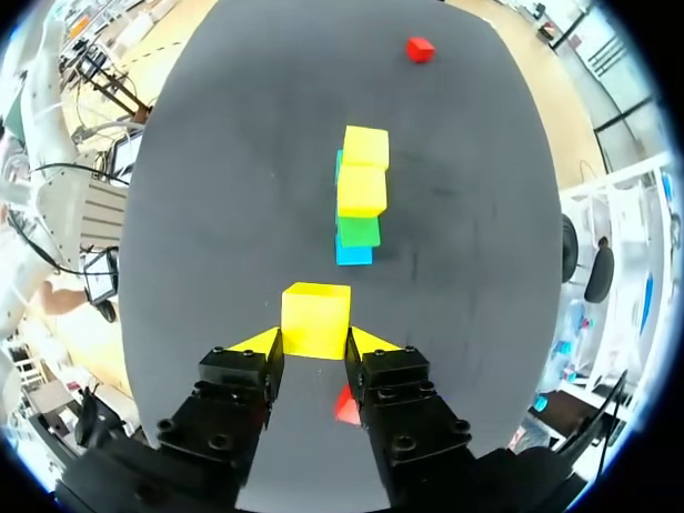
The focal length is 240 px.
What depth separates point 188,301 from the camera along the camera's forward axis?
22.4 centimetres

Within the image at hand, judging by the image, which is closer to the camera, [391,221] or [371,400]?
[371,400]

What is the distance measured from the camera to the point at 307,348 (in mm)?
98

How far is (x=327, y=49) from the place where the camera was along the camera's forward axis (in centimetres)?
23.8

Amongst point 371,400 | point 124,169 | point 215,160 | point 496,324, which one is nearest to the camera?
point 371,400

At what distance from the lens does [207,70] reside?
22.5cm

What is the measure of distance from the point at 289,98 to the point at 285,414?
1.269 ft

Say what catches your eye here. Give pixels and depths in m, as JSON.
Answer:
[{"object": "yellow cube", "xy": [315, 319], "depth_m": 0.097}]

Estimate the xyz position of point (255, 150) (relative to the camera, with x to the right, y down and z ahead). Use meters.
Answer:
(-0.095, -0.119, 0.231)

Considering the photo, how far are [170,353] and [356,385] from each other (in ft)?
0.895

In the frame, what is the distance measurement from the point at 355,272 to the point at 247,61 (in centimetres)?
33.1

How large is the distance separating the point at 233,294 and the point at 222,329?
0.044 metres

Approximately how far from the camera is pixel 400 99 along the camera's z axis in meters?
0.244

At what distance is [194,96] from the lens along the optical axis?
224 mm

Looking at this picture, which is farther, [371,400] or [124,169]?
[124,169]

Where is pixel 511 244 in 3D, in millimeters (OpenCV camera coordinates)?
(227, -12, 254)

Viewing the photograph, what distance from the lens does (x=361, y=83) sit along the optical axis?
0.241 m

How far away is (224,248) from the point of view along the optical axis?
0.748 ft
